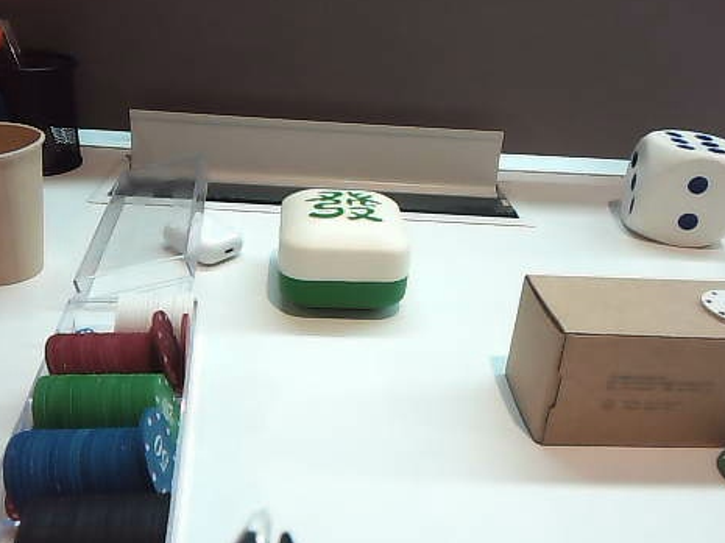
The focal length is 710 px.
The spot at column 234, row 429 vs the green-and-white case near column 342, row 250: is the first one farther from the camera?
no

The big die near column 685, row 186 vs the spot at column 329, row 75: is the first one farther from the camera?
no

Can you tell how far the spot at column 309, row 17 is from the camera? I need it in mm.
678 millimeters, roughly.

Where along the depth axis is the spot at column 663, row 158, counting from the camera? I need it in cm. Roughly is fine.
Roughly 60 centimeters.

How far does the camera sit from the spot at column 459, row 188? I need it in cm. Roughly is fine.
Somewhere near 71 centimeters.

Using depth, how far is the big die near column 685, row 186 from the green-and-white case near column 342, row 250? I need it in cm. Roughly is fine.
Roughly 32 centimeters in a straight line.

